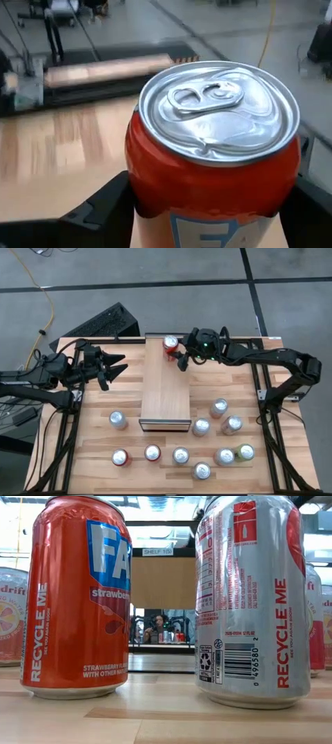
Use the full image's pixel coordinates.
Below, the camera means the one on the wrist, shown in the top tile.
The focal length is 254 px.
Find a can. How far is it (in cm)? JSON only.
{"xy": [214, 168], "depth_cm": 7.9}
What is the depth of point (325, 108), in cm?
210.0
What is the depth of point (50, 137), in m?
0.455
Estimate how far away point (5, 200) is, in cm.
35.9
